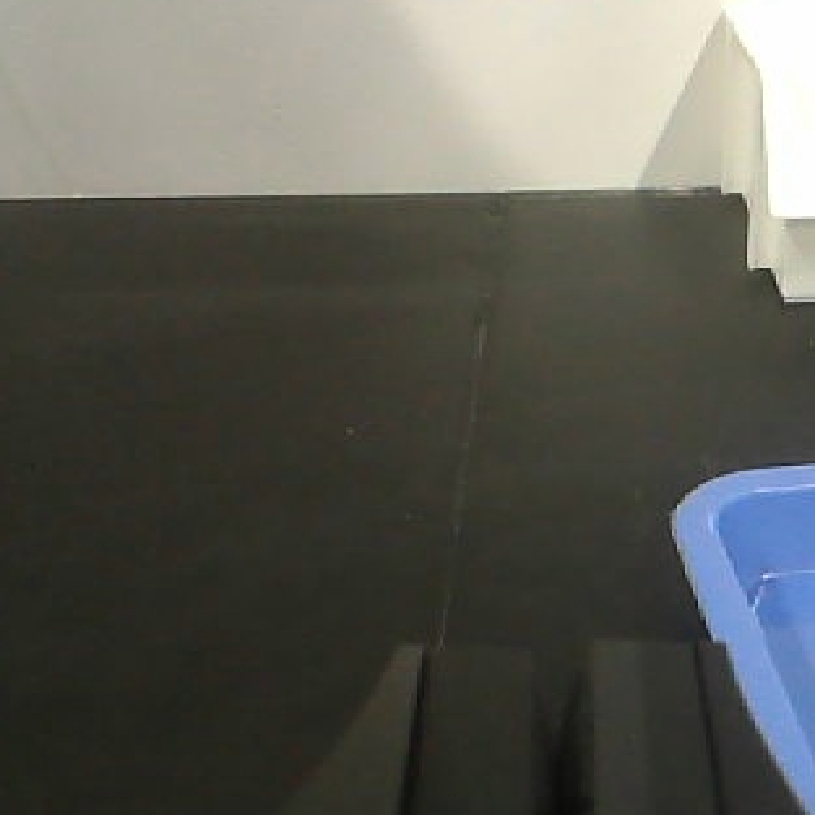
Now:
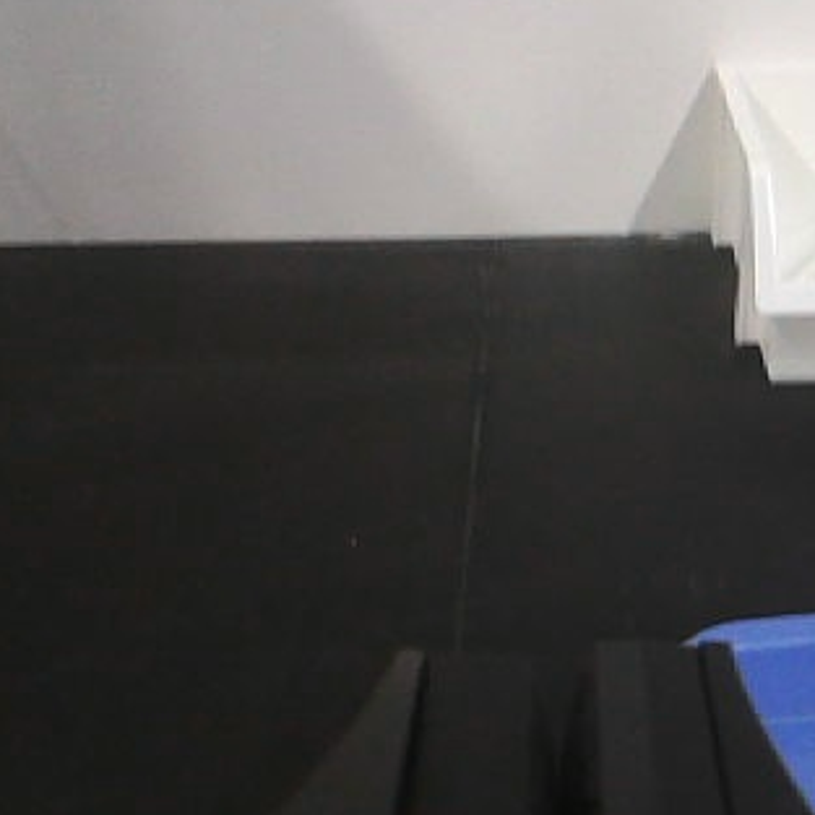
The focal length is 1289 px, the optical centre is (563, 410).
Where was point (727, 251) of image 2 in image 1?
[737, 197]
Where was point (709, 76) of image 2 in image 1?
[718, 21]
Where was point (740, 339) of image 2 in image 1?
[753, 266]
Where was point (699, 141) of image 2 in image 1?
[707, 92]
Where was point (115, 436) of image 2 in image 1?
[108, 349]
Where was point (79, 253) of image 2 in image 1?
[80, 207]
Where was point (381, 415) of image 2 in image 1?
[382, 331]
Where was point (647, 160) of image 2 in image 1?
[655, 110]
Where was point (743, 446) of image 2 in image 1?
[757, 352]
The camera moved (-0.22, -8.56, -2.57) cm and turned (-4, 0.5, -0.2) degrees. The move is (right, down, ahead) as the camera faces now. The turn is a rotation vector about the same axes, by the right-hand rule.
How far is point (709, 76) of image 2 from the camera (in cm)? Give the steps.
Same point in image 1: (718, 21)
Lens distortion: small
With the camera's turn undone = (718, 21) rotated by (4, -0.5, 0.2) degrees = (712, -78)
Shift in y = -78 - 76 = -154 px
Pixels from centre = -78 - 410 = -488 px
Depth = (focal length * move down - pixels from centre * move ahead) / shift = (1289 * (-8.56) - (-488) * (-2.57)) / (-154) = (-11033.84 - 1254.16) / (-154) = -12288 / (-154) = 79.8 cm
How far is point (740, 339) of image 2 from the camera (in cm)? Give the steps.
Same point in image 1: (753, 266)
Lens distortion: small
With the camera's turn undone = (753, 266) rotated by (4, -0.5, 0.2) degrees = (744, 175)
Shift in y = 175 - 339 = -164 px
Pixels from centre = 175 - 410 = -235 px
Depth = (focal length * move down - pixels from centre * move ahead) / shift = (1289 * (-8.56) - (-235) * (-2.57)) / (-164) = (-11033.84 - 603.95) / (-164) = -11637.79 / (-164) = 71.0 cm
